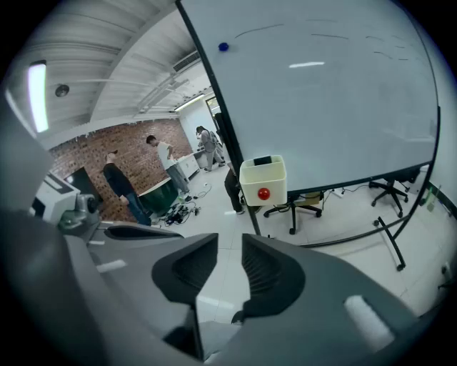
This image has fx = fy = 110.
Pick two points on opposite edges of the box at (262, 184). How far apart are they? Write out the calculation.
Actual size ≈ 14.0 cm
Endpoints: (262, 157), (263, 206)
Size in the image = √((263 − 262)² + (206 − 157)²) = 49 px
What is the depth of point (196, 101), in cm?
309.7
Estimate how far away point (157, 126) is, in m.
2.663
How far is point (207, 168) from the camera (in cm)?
355.5
